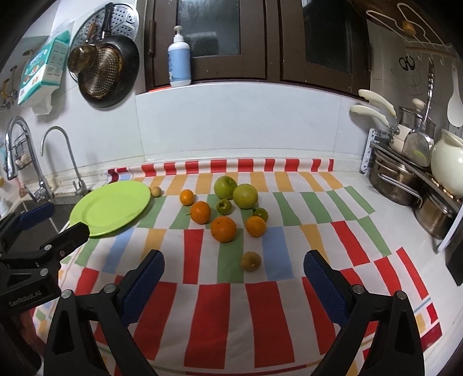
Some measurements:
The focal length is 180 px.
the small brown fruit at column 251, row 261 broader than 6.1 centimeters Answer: no
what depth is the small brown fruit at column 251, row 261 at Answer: It's about 0.231 meters away.
